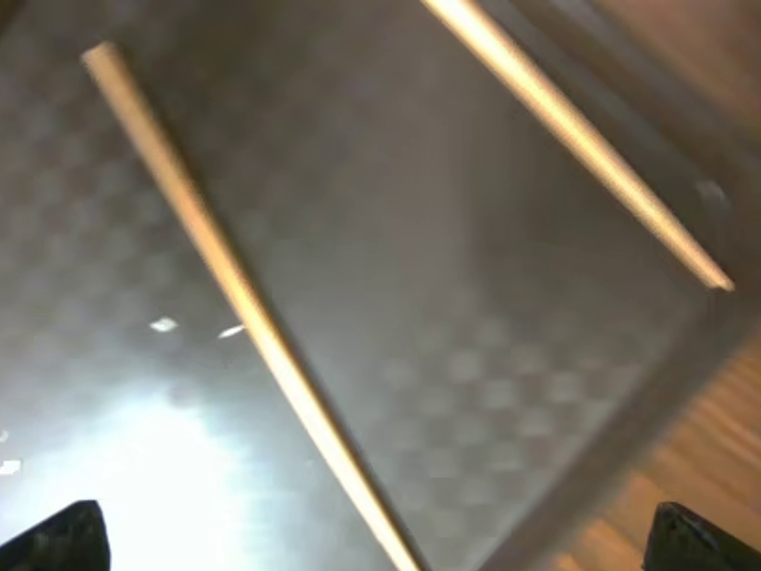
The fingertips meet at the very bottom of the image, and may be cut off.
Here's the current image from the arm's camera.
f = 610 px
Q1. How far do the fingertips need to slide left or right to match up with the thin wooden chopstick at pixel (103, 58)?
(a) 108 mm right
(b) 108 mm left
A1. (b) 108 mm left

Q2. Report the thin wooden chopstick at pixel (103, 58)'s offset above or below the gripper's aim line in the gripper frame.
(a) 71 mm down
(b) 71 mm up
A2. (b) 71 mm up

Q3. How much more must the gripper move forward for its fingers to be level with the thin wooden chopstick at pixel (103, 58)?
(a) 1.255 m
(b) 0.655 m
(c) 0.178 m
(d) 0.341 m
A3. (c) 0.178 m

